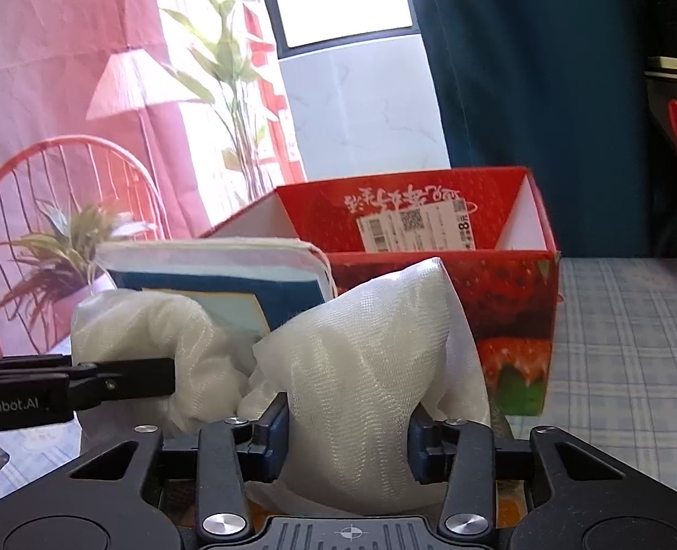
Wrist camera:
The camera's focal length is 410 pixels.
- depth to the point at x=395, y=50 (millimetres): 1813
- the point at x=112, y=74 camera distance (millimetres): 610
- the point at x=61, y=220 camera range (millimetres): 560
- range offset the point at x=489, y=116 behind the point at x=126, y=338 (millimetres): 306
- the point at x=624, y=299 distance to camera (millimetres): 365
